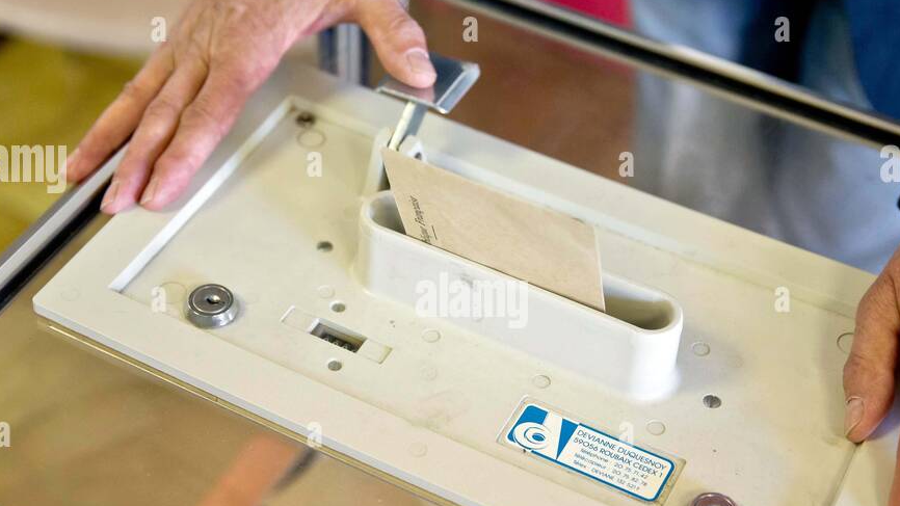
Along its longest axis, how long is the ballot slot at (527, 307)? Roughly is fine.
~14 cm

If I'm looking through this camera, how far away is the white label sticker at (588, 451)? Roughly is fine.
~87 cm

Compute the real length of the white label sticker at (588, 451). Roughly is fine.
~7 cm

